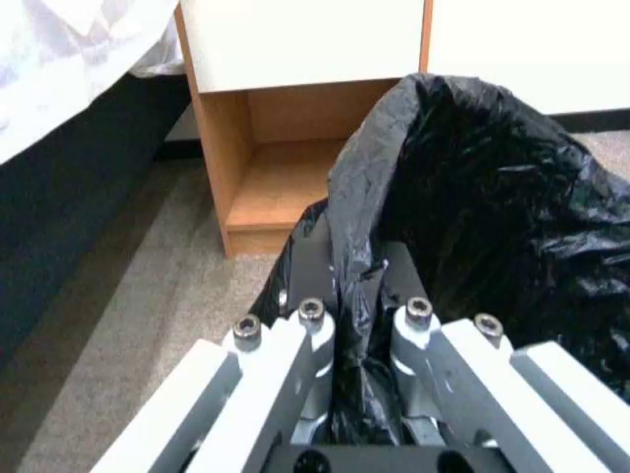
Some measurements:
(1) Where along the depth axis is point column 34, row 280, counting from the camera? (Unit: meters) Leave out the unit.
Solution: 0.356
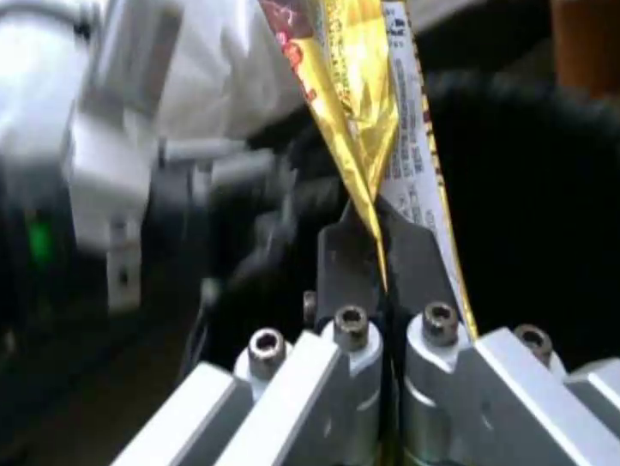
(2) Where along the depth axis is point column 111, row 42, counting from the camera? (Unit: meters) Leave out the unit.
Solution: 0.158
